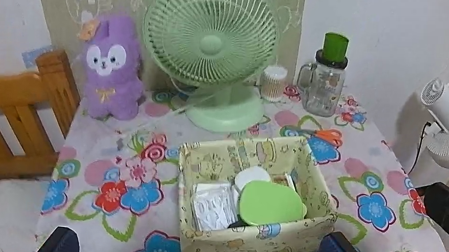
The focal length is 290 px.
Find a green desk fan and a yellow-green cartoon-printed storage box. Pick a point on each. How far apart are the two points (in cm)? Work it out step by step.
Green desk fan: pixel (210, 25), depth ≈ 39.2 cm
Yellow-green cartoon-printed storage box: pixel (215, 160), depth ≈ 44.5 cm
Offset in the image plane ≈ 19.7 cm
Depth offset = 44.5 - 39.2 = 5.3 cm
Straight-line distance = √(offset in the image plane² + depth offset²) = √(19.7² + 5.3²) = 20.4 cm
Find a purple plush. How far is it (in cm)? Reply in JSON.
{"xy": [113, 88], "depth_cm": 58.2}
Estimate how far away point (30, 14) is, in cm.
53.8
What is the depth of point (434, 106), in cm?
60.6
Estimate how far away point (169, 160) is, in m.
0.540
